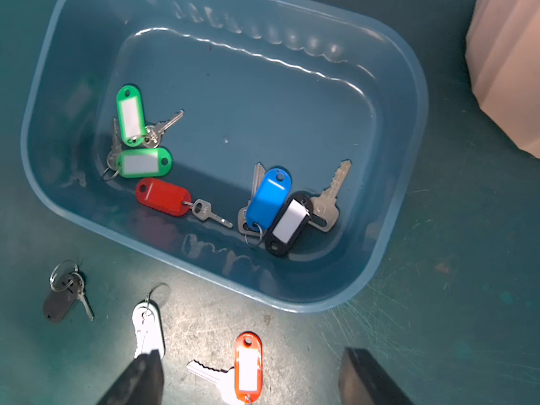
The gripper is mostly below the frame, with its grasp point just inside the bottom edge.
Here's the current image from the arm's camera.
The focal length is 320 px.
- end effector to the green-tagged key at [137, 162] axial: 19.3 cm
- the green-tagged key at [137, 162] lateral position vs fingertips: left 9.5 cm
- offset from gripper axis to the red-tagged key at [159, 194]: left 7.4 cm, down 2.8 cm
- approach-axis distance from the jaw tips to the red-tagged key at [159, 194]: 17.7 cm
